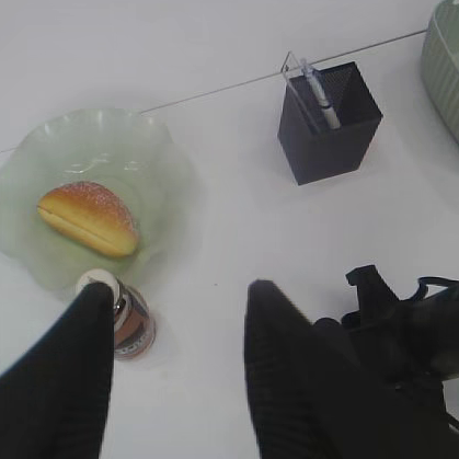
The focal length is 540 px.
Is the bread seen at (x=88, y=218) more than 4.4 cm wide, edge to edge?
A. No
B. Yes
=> B
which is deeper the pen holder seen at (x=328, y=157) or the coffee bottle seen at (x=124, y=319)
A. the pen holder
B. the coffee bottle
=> A
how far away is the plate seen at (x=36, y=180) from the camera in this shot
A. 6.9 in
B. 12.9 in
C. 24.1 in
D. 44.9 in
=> C
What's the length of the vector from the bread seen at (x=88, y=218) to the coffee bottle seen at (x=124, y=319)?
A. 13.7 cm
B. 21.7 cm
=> A
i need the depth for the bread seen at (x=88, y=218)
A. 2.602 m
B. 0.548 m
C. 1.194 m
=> B
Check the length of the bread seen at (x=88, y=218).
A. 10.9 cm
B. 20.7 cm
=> A
